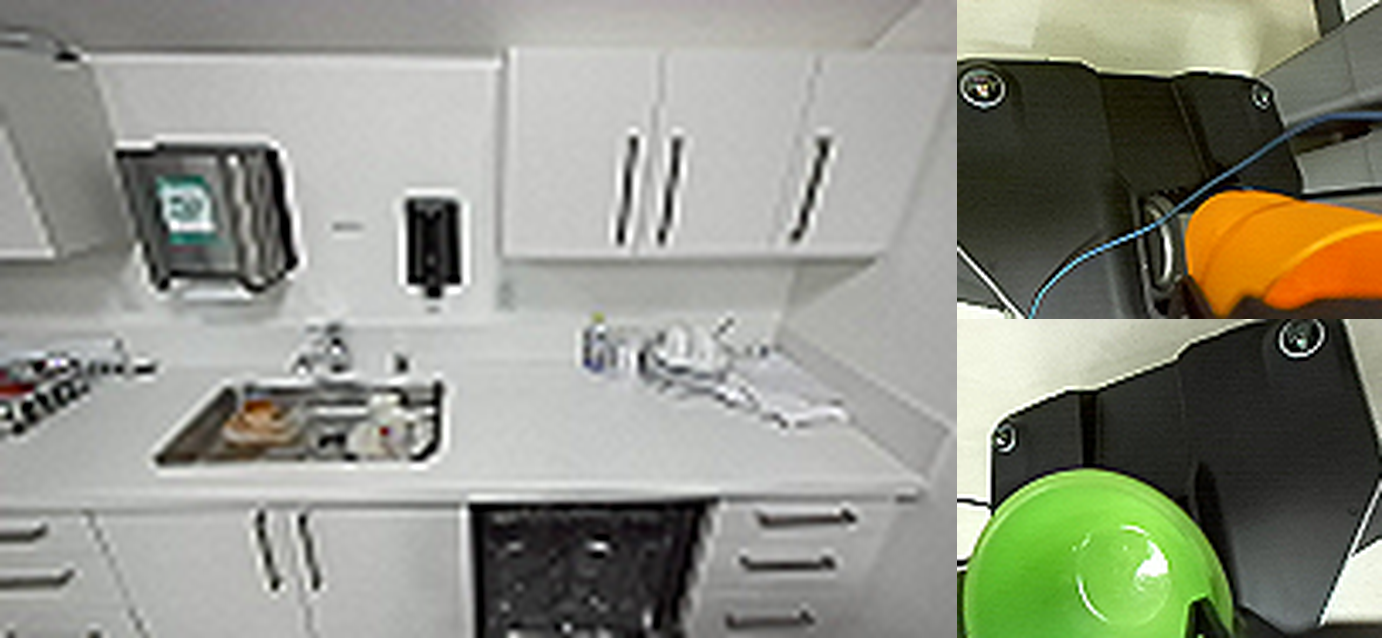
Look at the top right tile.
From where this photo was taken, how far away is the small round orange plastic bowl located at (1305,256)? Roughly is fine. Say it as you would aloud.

eleven centimetres

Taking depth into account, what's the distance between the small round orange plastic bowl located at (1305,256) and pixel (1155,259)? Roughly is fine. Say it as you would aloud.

thirty centimetres

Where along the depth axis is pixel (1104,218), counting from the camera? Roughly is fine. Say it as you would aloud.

forty-two centimetres

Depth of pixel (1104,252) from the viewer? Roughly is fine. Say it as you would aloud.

forty centimetres

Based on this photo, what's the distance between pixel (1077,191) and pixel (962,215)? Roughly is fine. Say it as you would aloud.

fourteen centimetres

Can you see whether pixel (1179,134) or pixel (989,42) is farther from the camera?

pixel (989,42)

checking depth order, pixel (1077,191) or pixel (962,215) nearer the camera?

pixel (962,215)

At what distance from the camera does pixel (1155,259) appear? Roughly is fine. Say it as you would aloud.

thirty-nine centimetres

